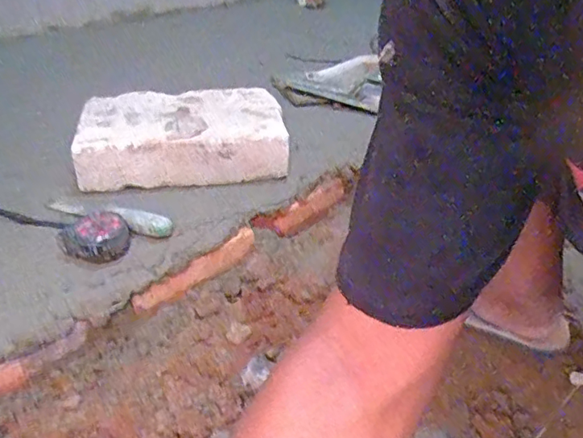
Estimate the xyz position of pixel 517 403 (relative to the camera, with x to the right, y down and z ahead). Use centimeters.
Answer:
(24.7, 20.2, 58.5)

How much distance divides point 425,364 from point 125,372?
40.0 cm

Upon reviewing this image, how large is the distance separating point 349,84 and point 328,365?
84.8 cm

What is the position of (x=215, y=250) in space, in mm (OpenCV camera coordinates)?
(-99, 42, 700)

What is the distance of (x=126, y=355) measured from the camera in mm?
618

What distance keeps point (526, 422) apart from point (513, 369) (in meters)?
0.06

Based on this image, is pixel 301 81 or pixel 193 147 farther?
pixel 301 81

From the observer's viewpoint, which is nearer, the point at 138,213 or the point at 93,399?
the point at 93,399

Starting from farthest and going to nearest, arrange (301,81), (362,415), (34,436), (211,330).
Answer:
(301,81) > (211,330) > (34,436) > (362,415)

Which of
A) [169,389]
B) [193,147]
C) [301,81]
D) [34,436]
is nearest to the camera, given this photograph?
[34,436]

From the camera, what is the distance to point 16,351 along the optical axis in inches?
21.74

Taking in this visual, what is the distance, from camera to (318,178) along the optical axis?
2.727 feet

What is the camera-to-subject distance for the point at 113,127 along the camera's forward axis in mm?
780

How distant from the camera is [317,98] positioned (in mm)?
1078

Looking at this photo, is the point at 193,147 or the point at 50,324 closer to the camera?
the point at 50,324

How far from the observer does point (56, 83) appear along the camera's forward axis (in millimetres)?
760

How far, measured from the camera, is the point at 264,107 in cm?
86.8

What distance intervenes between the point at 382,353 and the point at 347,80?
0.86 m

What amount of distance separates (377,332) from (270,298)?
415 mm

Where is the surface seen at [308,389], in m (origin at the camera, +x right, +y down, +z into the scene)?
(0.010, 0.102, 0.319)

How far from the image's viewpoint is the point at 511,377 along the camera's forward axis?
60.7 cm

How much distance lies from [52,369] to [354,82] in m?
0.77

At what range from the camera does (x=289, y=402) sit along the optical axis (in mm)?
320
